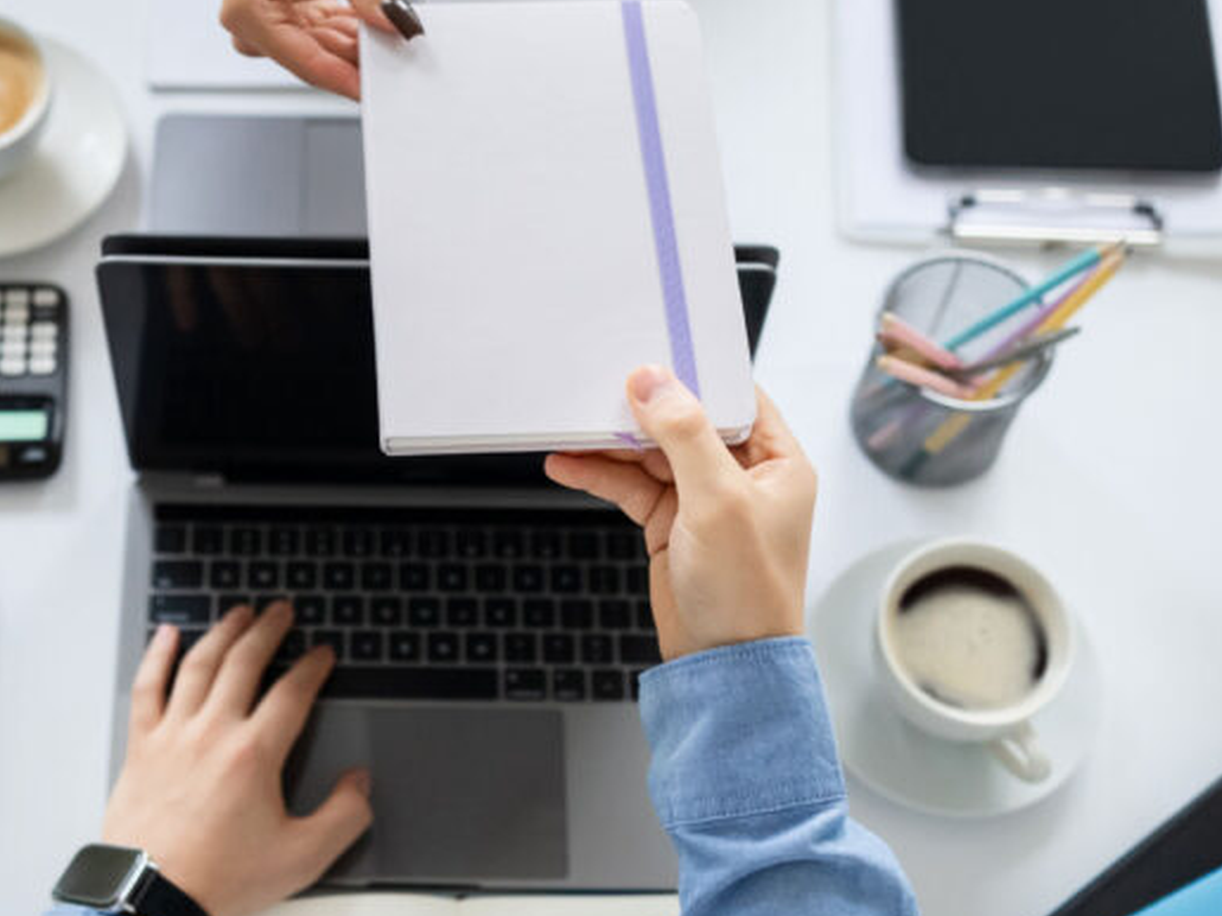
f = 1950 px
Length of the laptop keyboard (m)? 0.253
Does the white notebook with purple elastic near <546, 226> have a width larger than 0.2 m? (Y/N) N
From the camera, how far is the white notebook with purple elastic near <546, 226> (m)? 0.780
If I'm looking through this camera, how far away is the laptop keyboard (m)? 0.980
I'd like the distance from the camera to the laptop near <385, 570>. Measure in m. 0.983
